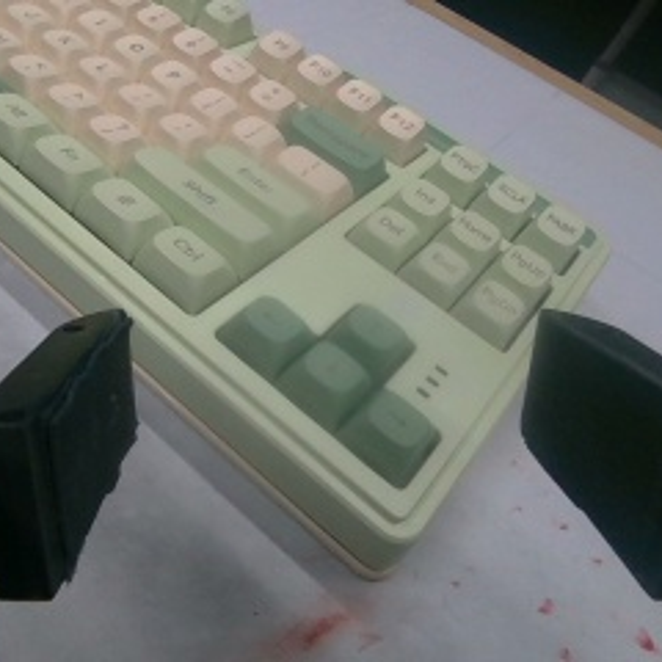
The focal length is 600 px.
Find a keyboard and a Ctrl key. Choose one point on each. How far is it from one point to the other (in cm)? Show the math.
Keyboard: pixel (208, 180), depth ≈ 17.8 cm
Ctrl key: pixel (180, 263), depth ≈ 14.9 cm
Gap across the image ≈ 2.8 cm
Depth gap = 17.8 - 14.9 = 2.9 cm
Distance = sqrt(gap across the image^2 + depth gap^2) = sqrt(2.8^2 + 2.9^2) = 4.0 cm
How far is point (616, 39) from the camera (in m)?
1.37
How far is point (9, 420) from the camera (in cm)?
6.6
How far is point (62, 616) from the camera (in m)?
0.12
